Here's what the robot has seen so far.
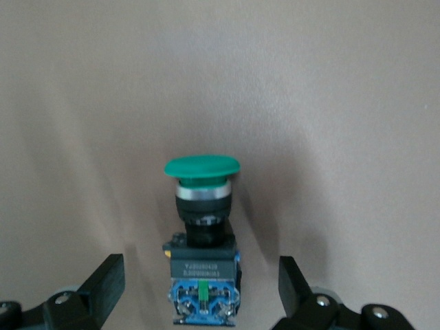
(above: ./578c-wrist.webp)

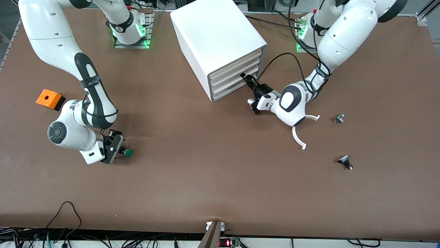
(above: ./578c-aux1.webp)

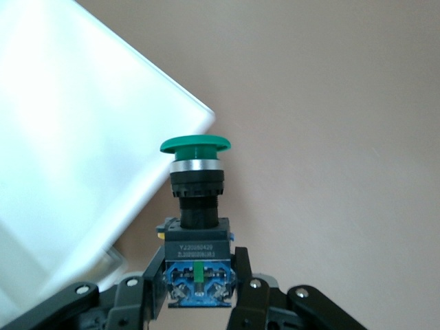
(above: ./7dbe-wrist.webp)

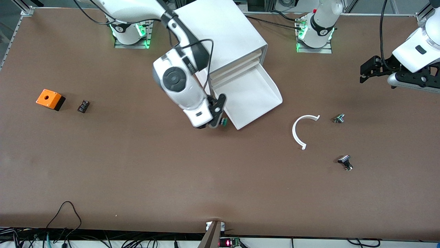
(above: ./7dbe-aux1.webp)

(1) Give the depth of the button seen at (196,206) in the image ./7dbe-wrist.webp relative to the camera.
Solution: Around 127 mm.
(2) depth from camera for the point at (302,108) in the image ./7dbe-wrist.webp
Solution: 319 mm or so.
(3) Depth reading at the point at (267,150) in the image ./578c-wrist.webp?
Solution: About 149 mm.
